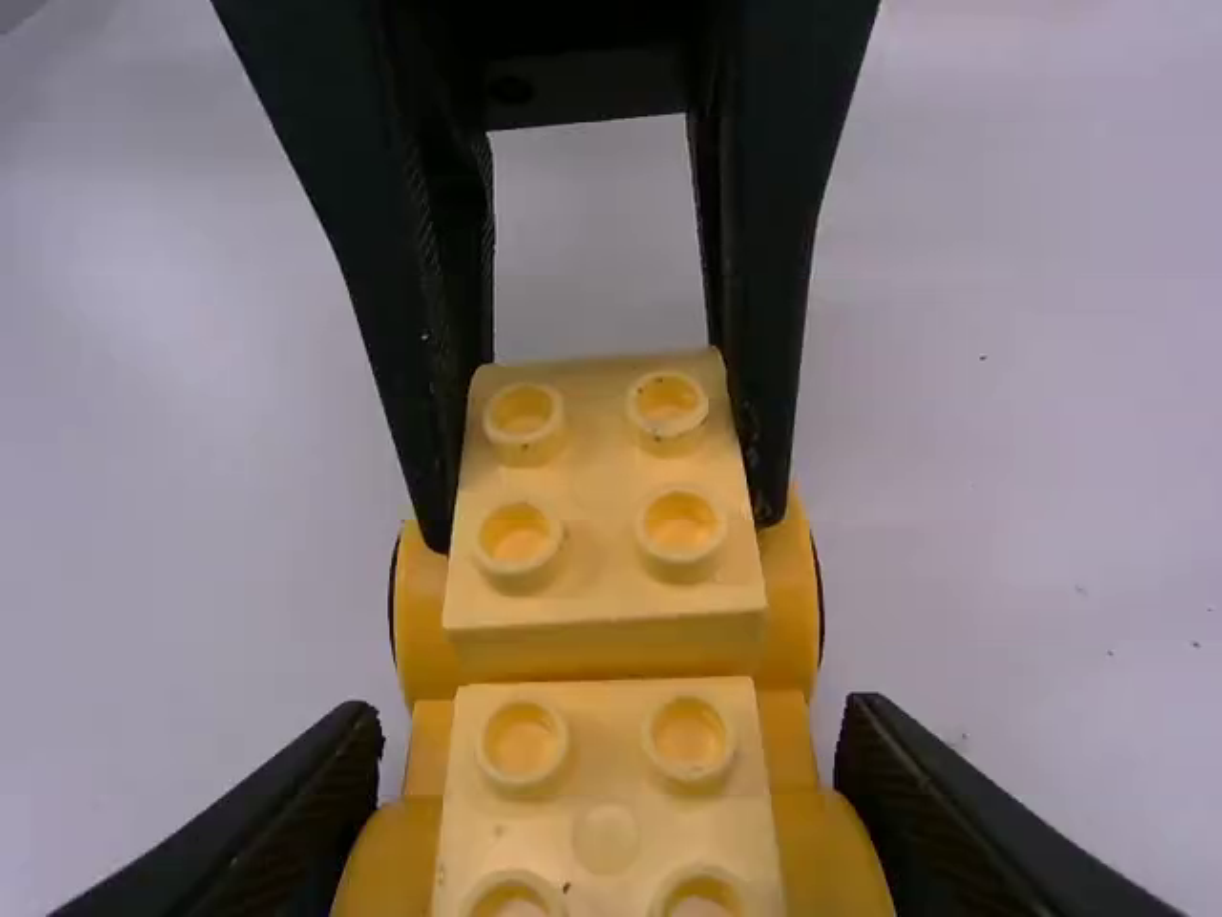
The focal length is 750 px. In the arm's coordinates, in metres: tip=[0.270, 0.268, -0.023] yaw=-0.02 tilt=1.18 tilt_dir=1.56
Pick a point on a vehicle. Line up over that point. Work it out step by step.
Vehicle: at (606, 780)
Spot straight below the gripper: (618, 742)
Offset right in the image ≈ -0.001 m
Offset up in the image ≈ -0.013 m
Image right, in the arm's axes = (cos(yaw), sin(yaw)) = (cos(-0.02), sin(-0.02)) = (1.000, -0.020)
Image up, in the arm's axes = (-sin(yaw), cos(yaw)) = (0.020, 1.000)
Move = offset right × image right + offset up × image up = -0.001 × (1.000, -0.020) + (-0.013) × (0.020, 1.000) = (-0.001, -0.013) m
Goal = tip + move = (0.270, 0.268) + (-0.001, -0.013) = (0.269, 0.255) m
Distance to move = √((-0.001)² + (-0.013)²) = 0.013 m
Lined up to begin with (within 0.02 m)? 0.013 < 0.02, so yes
